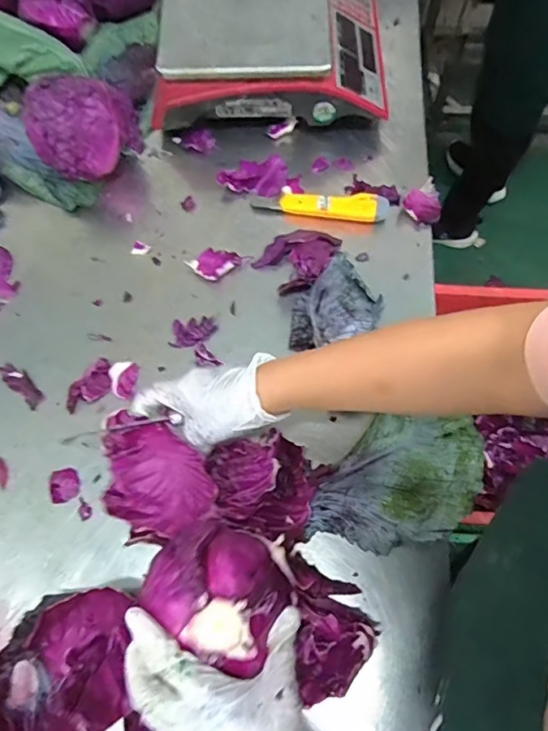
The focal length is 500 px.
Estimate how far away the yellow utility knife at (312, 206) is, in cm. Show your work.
Edges: (254, 208), (389, 208)
Actual size parallel to the image plane ≈ 17.3 cm
Apparent size = 389 - 254 = 135 px
Distance from the camera = focal length · actual size / apparent size = 500 · 17.3 / 135 = 64.1 cm
